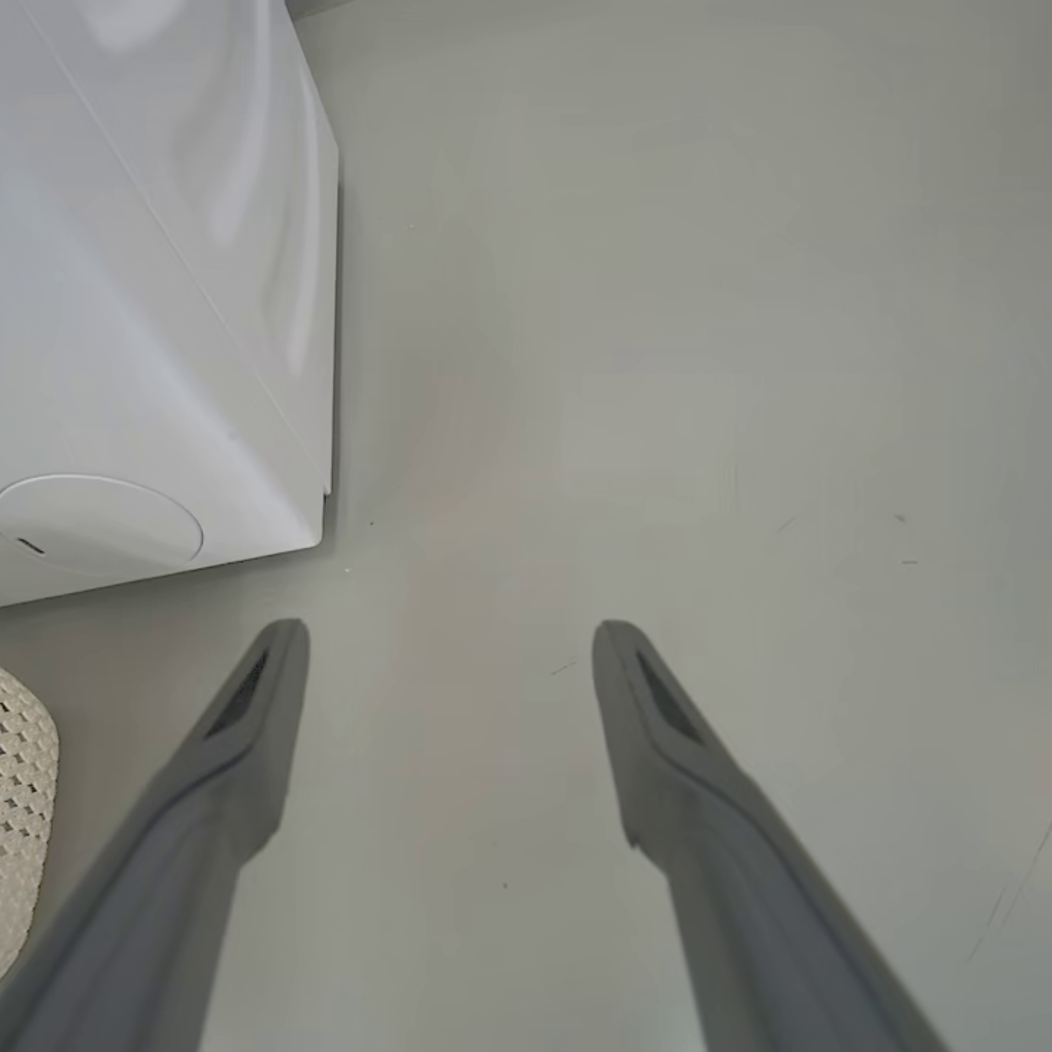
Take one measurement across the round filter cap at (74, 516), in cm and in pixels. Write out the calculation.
Actual span ~ 10.8 cm
Edges: (2, 489), (192, 562)
Span in the image = sqrt((192 - 2)**2 + (562 - 489)**2) = 204 px
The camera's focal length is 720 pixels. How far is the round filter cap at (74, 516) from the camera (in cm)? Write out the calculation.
Depth = focal length * actual span / span in the image = 720 * 10.8 / 204 = 38.1 cm
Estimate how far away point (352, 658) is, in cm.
39.1
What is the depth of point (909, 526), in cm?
34.8
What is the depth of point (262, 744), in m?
0.08
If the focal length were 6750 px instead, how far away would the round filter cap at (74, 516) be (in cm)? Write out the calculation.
Depth = focal length * actual span / span in the image = 6750 * 10.8 / 204 = 357.4 cm
